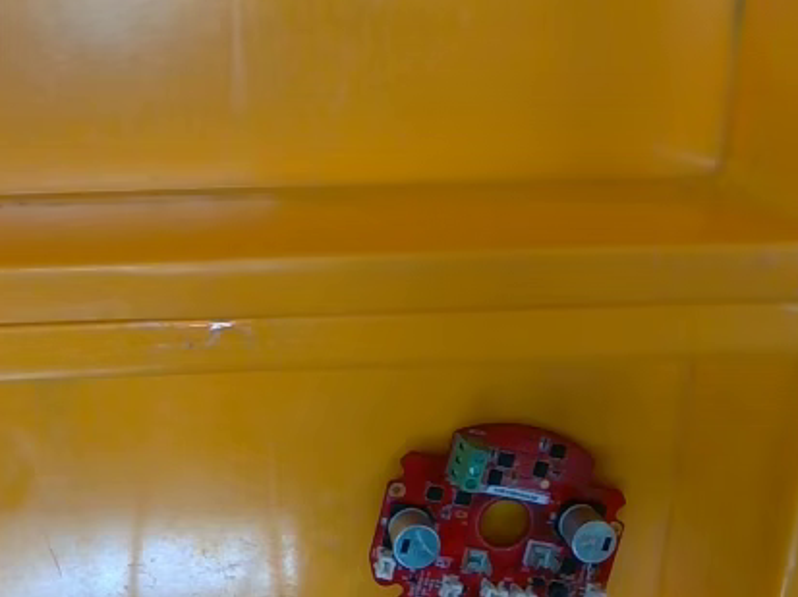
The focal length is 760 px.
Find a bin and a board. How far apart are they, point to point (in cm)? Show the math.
Bin: pixel (201, 532), depth ≈ 28.1 cm
Board: pixel (497, 563), depth ≈ 27.8 cm
Gap in the image plane ≈ 10.9 cm
Depth gap = 28.1 − 27.8 = 0.3 cm
Distance = √(gap in the image plane² + depth gap²) = √(10.9² + 0.3²) = 10.9 cm
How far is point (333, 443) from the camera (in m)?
0.271
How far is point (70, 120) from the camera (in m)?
0.232
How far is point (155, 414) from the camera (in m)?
0.265
